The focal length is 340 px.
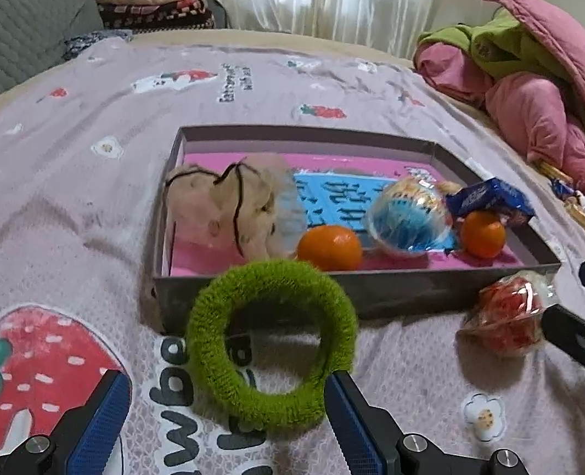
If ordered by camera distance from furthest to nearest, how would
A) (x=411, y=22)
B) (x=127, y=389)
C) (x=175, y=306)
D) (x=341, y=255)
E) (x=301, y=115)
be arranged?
(x=411, y=22) > (x=301, y=115) > (x=341, y=255) > (x=175, y=306) > (x=127, y=389)

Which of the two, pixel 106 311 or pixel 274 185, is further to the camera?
pixel 274 185

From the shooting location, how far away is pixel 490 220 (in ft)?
0.770

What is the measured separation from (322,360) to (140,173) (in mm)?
235

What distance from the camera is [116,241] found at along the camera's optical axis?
213mm

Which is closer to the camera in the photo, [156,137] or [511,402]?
[511,402]

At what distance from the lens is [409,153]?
0.386 m

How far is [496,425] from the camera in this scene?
14.6cm

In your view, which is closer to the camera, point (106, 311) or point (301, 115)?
point (106, 311)

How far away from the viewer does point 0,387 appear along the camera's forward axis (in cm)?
11.0

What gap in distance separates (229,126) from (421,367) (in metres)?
0.280

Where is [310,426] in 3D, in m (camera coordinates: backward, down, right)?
(-0.137, 0.084, 0.011)

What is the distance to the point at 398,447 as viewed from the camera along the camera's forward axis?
0.071m

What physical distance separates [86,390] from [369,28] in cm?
315.8

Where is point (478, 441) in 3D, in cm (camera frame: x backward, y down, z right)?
(-13.9, 10.2, 10.7)

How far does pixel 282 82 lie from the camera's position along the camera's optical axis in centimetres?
59.0

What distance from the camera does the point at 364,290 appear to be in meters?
0.173

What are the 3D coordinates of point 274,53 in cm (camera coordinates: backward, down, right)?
(-78.6, -47.7, -2.5)

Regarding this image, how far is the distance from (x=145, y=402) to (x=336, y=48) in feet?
4.676

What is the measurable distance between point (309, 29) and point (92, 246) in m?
2.842

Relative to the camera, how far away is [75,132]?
33.1 centimetres

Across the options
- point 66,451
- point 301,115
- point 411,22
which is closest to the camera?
point 66,451

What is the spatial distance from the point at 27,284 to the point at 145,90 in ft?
1.365
